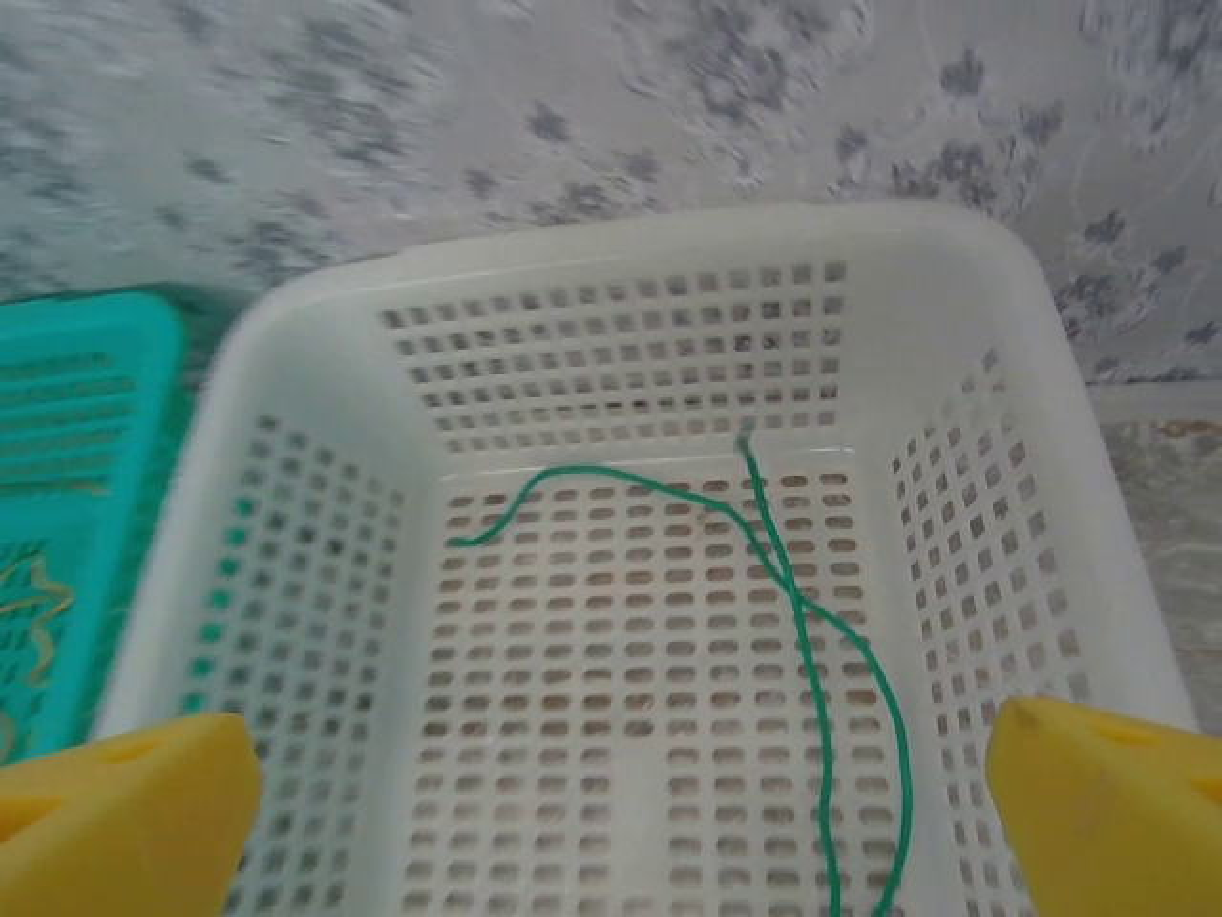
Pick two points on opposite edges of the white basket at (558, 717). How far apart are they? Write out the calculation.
Real span: about 26.5 cm
Opposite edges: (153, 560), (1140, 560)
Span in the image = 1140 - 153 = 987 px
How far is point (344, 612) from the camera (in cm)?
27.2
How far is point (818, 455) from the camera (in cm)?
30.2
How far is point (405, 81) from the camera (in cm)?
20.9
